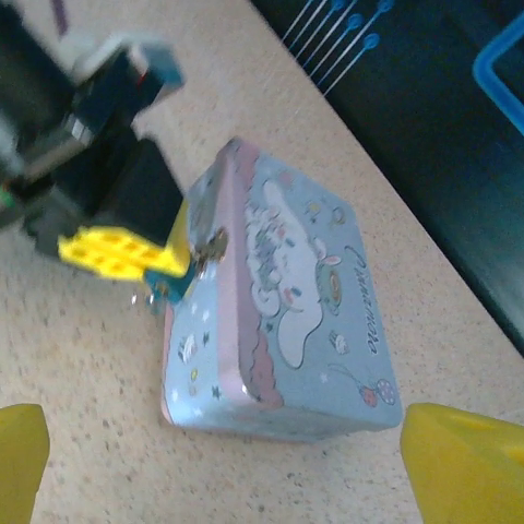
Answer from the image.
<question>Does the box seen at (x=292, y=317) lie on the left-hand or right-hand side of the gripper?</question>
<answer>Right.</answer>
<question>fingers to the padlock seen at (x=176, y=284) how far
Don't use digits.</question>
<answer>Fifteen centimetres.</answer>
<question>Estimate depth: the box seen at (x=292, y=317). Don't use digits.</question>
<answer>Twenty-four centimetres.</answer>
